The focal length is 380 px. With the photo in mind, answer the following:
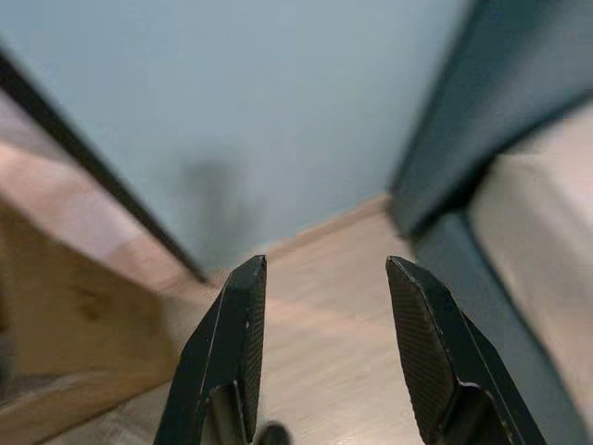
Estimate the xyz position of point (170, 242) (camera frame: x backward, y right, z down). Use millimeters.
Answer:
(-549, -183, 35)

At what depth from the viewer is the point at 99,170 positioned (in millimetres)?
346

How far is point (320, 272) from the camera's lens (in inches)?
30.43

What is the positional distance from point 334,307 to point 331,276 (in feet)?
0.203

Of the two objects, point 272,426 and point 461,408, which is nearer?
point 461,408

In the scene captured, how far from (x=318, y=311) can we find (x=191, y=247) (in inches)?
11.39

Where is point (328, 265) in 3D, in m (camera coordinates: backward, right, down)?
(-0.777, 0.067, 0.097)

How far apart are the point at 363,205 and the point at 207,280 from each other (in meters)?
0.347

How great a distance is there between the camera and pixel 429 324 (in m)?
0.078

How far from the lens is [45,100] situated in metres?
0.254

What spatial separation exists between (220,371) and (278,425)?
0.688 m

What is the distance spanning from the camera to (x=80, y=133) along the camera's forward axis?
0.295 m

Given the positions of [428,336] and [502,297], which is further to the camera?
[502,297]

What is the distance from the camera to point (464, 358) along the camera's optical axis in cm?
6.9

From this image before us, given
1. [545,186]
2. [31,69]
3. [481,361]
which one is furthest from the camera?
[545,186]

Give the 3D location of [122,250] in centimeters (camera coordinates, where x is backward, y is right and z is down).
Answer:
(-80.2, -37.1, 6.9)

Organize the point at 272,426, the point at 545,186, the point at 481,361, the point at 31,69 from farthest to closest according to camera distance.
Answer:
the point at 272,426 > the point at 545,186 > the point at 31,69 > the point at 481,361

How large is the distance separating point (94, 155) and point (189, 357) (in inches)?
12.10

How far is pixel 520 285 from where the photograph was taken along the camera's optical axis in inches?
18.79

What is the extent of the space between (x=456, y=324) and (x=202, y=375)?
0.051 m

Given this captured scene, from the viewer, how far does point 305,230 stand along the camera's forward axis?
2.405 feet

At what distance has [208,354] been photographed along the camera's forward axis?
0.070 meters

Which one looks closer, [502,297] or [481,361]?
[481,361]
